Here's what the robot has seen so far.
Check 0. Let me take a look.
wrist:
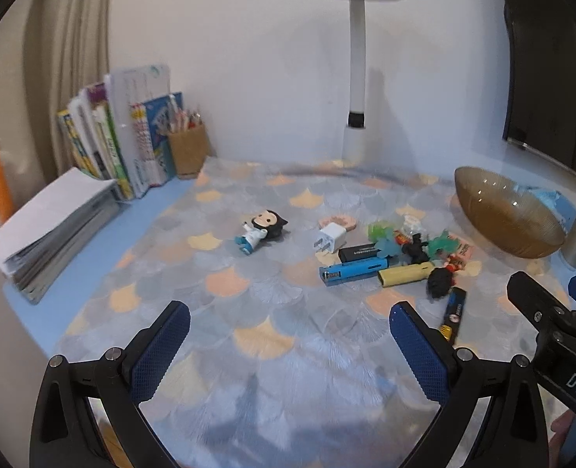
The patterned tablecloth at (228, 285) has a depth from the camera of 27.3 cm.
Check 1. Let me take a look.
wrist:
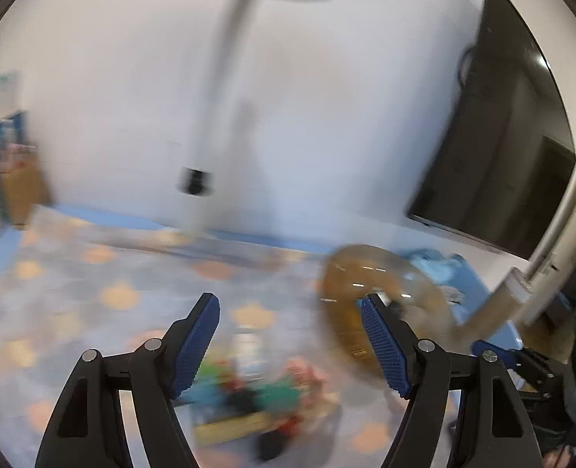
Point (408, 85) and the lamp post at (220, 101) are 32.5 cm apart.
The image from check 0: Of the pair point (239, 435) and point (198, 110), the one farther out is point (198, 110).
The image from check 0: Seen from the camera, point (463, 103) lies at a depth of 37.9 cm.
